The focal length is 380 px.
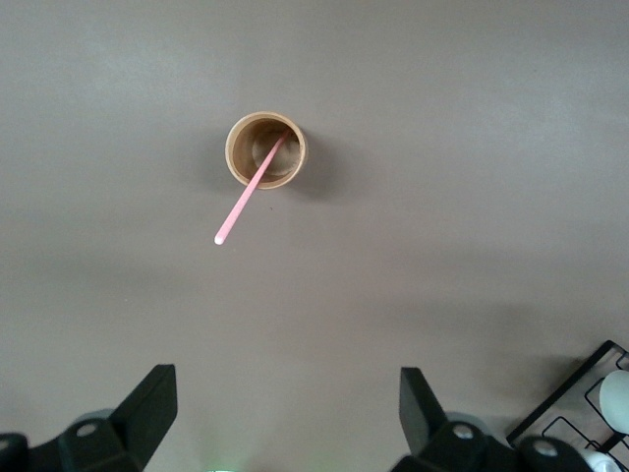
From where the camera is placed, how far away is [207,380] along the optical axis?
59.6 cm

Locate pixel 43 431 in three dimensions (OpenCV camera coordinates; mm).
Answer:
(-453, 321, 626)

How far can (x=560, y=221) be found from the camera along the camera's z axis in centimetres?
52.6

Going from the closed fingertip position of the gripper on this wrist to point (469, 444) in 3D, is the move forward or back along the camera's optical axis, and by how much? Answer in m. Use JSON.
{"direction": "back", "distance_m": 0.065}

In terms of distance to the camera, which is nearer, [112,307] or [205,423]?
[112,307]

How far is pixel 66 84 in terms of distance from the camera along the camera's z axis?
50.2 cm

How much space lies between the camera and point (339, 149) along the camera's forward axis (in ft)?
1.680

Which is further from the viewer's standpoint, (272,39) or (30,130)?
(30,130)

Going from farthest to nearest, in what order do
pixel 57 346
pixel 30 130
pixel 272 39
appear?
pixel 57 346 > pixel 30 130 > pixel 272 39

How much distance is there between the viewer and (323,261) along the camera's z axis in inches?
21.55

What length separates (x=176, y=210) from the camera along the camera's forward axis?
0.537 meters

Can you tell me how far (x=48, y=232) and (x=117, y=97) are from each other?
0.731ft

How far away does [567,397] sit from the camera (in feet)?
1.888

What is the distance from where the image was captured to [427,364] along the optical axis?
1.903 ft

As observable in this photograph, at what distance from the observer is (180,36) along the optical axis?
0.485 metres

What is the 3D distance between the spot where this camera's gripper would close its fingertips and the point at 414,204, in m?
0.404

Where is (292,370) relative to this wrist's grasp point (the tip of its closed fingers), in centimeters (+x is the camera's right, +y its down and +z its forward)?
(-2.7, 14.6, 42.4)

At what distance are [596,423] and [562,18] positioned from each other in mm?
586

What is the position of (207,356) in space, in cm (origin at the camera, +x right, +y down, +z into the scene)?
(-16.9, 18.4, 58.7)

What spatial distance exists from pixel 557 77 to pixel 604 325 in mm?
365

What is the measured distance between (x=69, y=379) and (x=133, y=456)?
2.029 feet

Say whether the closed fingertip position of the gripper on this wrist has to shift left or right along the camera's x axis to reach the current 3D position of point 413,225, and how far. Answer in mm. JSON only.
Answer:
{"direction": "right", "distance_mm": 146}

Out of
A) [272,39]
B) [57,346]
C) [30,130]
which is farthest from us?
[57,346]

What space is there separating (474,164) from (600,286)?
0.861ft

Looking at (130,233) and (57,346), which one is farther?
(57,346)

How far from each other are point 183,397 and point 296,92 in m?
0.495

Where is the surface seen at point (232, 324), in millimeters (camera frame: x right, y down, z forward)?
(-127, 130, 573)
